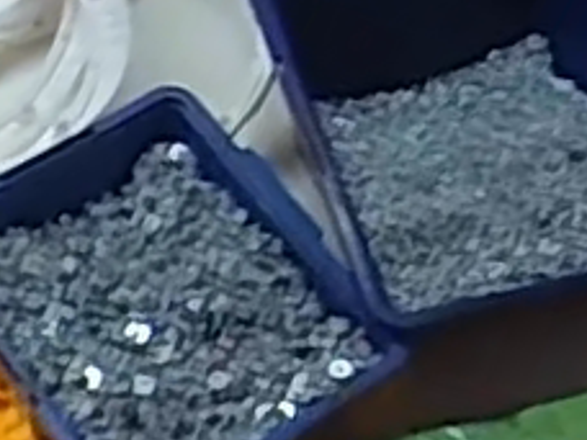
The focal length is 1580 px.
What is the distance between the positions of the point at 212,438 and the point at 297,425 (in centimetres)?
2.9

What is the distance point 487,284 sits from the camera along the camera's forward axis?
551 mm

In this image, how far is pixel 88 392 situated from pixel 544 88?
0.783ft

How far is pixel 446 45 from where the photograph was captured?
0.654m

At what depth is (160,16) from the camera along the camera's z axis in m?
0.708

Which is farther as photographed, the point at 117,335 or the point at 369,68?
the point at 369,68

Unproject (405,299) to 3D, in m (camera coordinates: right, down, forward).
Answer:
(0.039, 0.028, 0.552)

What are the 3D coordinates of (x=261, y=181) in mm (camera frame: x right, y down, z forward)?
(-12, -14, 571)

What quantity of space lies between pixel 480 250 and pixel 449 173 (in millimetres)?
36

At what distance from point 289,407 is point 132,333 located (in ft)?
0.202

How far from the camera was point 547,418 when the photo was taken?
559 millimetres

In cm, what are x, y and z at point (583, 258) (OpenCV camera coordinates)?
(10.0, 1.4, 56.0)

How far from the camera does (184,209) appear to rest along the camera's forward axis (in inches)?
22.49

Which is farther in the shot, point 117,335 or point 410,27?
point 410,27

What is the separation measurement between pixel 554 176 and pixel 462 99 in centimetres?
7.1

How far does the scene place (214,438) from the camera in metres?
0.525

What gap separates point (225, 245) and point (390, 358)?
0.243ft

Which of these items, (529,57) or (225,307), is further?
(529,57)

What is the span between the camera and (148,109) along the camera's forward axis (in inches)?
22.61

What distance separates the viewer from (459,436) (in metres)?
0.548

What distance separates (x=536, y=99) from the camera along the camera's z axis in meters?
0.643
